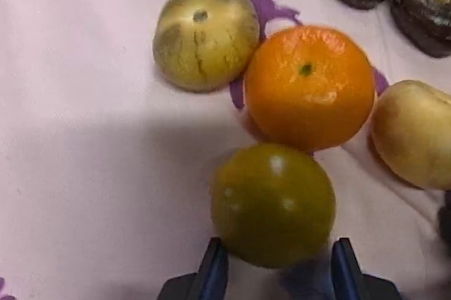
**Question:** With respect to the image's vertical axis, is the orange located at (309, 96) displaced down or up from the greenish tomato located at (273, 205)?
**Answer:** up

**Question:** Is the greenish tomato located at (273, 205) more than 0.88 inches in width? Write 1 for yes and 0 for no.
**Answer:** 1

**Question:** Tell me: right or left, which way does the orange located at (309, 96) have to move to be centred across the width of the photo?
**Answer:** left

